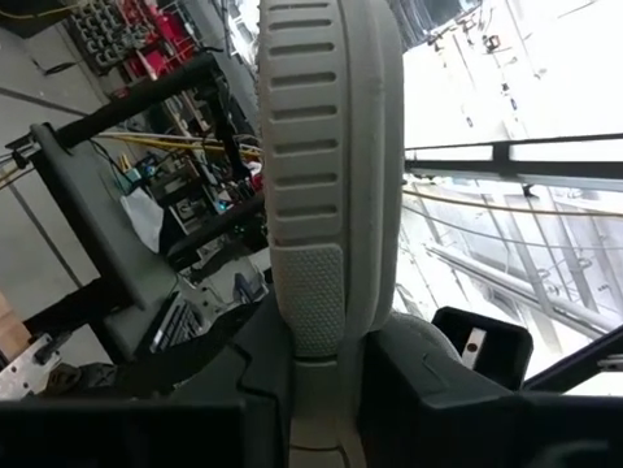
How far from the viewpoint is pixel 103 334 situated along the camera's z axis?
2.861ft

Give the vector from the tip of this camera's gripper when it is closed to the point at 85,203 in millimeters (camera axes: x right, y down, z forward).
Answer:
(-473, -84, 728)

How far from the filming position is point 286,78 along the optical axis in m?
0.07

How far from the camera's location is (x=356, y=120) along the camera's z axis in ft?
0.24

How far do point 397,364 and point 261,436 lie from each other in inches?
1.16

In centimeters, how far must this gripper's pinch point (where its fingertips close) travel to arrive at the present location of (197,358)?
46.7

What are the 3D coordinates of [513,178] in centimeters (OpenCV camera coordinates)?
(92.7, -25.5, 201.2)

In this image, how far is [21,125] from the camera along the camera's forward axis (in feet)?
9.76

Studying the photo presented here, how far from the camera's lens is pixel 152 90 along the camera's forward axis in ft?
2.93

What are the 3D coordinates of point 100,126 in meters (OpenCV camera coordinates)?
(-0.473, -0.240, 0.905)

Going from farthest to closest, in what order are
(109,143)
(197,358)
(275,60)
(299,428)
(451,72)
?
(451,72), (109,143), (197,358), (299,428), (275,60)

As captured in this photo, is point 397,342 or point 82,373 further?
point 82,373

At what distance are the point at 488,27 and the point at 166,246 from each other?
259.1 cm

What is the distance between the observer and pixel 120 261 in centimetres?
85.5

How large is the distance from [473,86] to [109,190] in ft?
8.90

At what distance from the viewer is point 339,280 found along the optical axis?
80mm

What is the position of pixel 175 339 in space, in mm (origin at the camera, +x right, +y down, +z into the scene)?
(-354, 275, 1066)

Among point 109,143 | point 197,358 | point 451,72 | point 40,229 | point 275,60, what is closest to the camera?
point 275,60

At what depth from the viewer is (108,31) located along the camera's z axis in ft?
15.03

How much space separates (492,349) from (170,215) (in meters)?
1.04

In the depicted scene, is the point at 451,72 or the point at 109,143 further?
the point at 451,72

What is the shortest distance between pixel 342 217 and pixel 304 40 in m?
0.03

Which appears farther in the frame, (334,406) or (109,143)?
(109,143)

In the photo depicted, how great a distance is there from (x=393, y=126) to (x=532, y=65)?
9.740 ft

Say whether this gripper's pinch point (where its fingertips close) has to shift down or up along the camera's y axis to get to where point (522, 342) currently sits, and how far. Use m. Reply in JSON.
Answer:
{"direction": "down", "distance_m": 0.048}

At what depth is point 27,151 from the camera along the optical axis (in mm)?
882

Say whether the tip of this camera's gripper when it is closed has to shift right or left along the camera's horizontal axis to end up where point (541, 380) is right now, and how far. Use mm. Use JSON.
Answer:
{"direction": "right", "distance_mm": 366}
